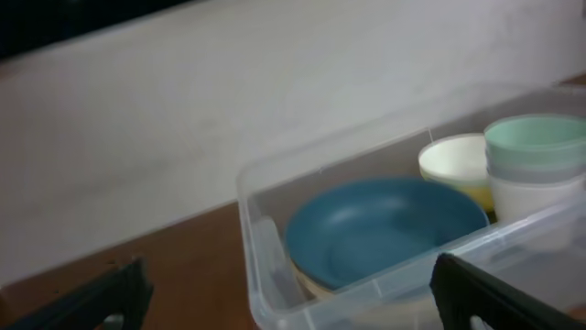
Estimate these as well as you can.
In the left-right direction, the blue plate at [385, 225] is displaced from the claw by 11.5 cm right.
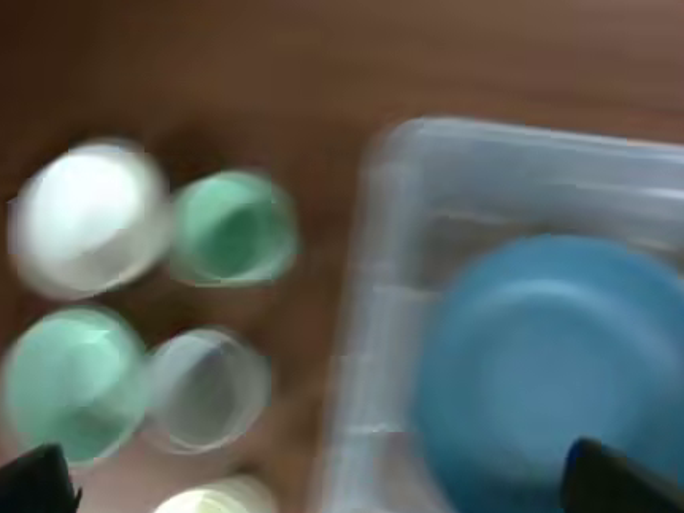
In the left-right direction, the blue bowl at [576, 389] is displaced from the claw by 17.7 cm right.
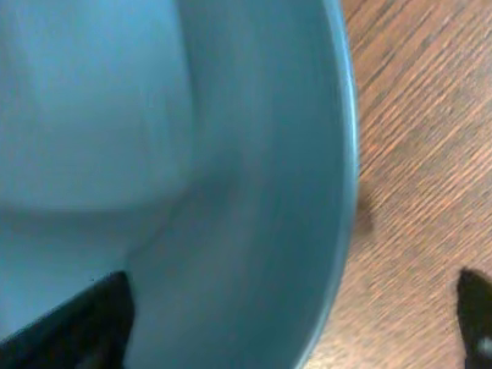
In the left-right direction, the blue bowl at [83, 76] is displaced from the claw by 5.9 cm left.
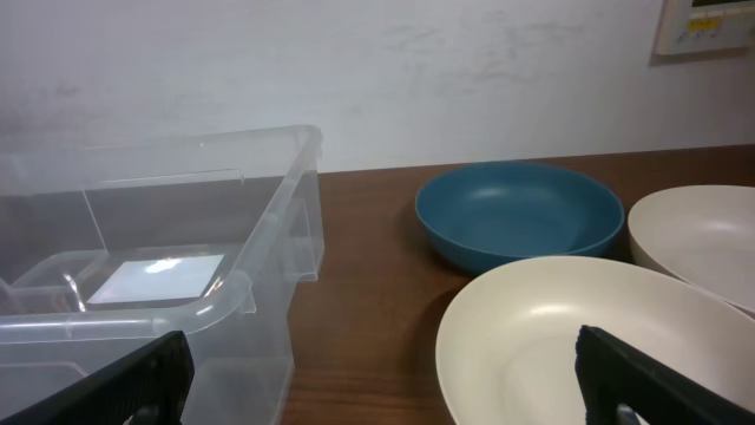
In the left-right direction, the blue bowl at [518, 218] is displaced from the claw by 16.9 cm right.
